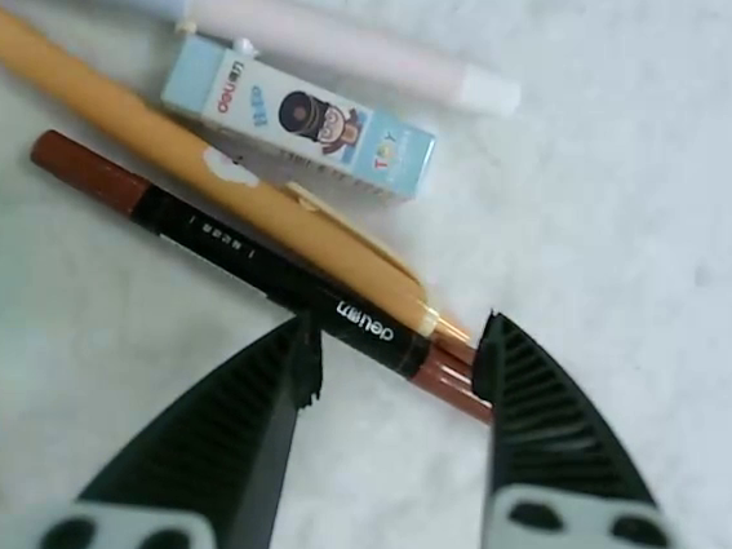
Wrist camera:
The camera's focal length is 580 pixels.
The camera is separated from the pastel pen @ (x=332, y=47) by 5.8in.
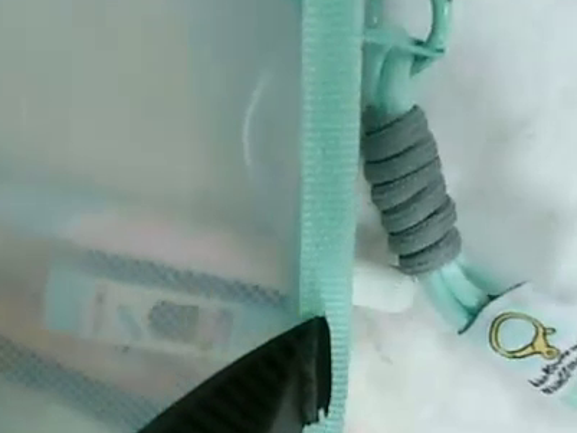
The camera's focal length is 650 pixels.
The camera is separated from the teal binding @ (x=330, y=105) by 4.9in.
